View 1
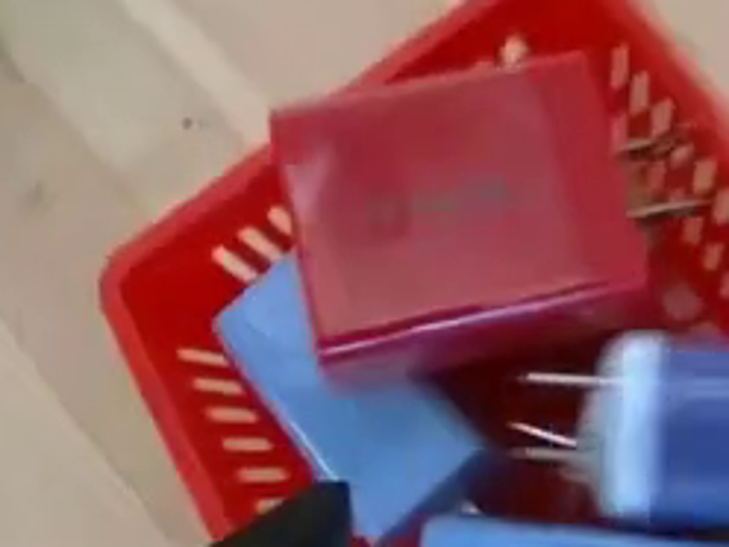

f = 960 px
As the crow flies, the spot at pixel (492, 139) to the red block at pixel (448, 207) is 1.4 cm.
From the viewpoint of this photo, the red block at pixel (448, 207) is 15.6 cm away.
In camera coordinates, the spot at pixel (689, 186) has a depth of 17.5 cm.
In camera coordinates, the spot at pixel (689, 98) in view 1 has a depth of 15.8 cm.
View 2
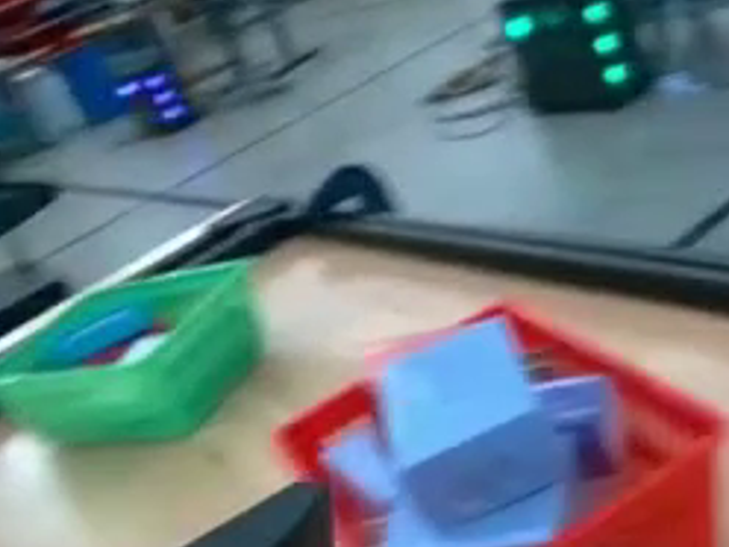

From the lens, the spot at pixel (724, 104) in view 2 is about 319.2 cm away.
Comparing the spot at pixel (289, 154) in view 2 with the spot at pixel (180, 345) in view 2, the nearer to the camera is the spot at pixel (180, 345) in view 2.
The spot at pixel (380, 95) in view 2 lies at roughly 525.1 cm from the camera.
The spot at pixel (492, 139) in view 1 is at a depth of 15.9 cm.
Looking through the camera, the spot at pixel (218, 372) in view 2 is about 56.7 cm away.
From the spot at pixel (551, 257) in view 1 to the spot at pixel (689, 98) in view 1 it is 3.8 cm.
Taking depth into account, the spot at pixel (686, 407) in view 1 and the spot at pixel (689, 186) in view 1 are 5.4 cm apart.
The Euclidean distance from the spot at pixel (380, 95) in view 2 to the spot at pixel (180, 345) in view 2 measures 481.4 cm.
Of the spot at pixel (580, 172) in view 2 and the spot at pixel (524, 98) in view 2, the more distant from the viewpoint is the spot at pixel (524, 98) in view 2.
